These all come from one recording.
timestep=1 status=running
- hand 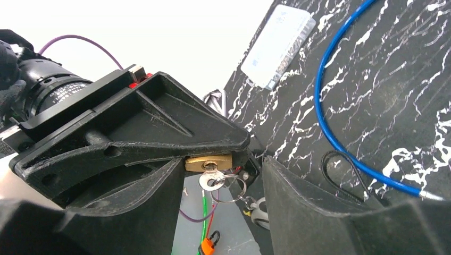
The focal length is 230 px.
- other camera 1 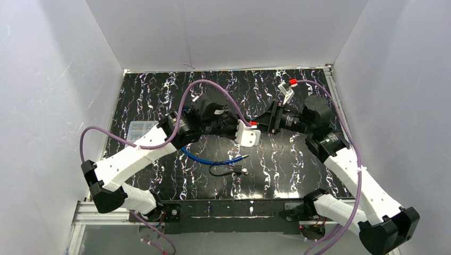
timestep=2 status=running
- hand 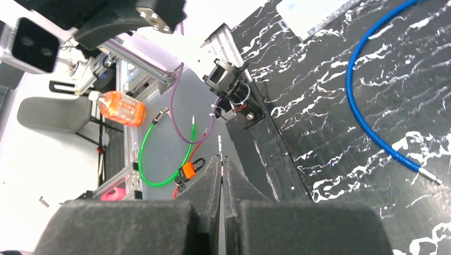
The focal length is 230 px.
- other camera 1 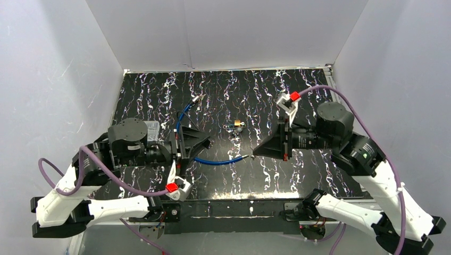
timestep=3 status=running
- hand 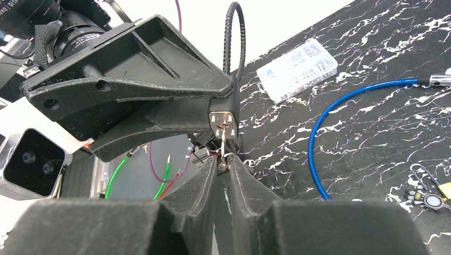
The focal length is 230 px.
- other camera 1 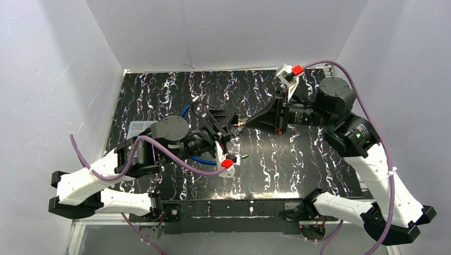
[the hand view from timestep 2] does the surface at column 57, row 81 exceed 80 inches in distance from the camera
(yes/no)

no

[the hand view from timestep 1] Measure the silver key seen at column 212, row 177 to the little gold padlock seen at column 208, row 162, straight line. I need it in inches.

0.8 inches

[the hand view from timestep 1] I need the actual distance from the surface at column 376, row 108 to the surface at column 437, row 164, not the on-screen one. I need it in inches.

4.6 inches

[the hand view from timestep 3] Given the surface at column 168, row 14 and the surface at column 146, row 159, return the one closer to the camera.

the surface at column 168, row 14

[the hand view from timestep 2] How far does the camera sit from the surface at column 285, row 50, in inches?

24.4 inches

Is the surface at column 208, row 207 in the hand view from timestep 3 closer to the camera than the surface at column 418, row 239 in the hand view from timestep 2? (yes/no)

yes

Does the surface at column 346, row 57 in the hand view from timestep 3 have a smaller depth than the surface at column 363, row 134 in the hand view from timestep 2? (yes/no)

no

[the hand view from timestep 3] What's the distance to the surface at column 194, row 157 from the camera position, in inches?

28.5 inches

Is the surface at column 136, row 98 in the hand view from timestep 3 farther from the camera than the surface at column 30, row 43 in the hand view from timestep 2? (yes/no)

no

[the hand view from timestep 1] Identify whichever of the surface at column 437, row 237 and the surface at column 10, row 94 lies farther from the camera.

the surface at column 10, row 94

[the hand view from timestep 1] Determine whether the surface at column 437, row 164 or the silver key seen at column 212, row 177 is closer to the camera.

the silver key seen at column 212, row 177

